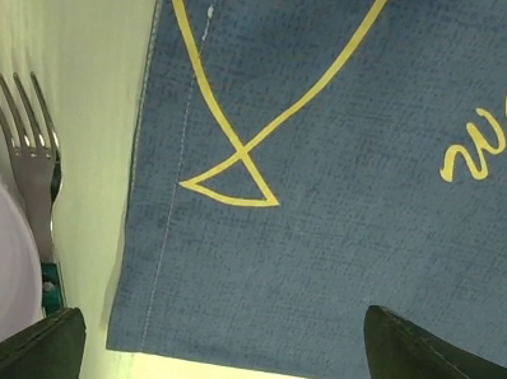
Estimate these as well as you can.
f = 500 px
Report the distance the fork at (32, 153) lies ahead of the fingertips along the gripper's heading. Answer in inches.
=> 4.0
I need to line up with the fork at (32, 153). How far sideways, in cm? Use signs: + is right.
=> -8.9
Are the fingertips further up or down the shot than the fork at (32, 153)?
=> down
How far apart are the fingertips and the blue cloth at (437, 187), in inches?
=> 5.7
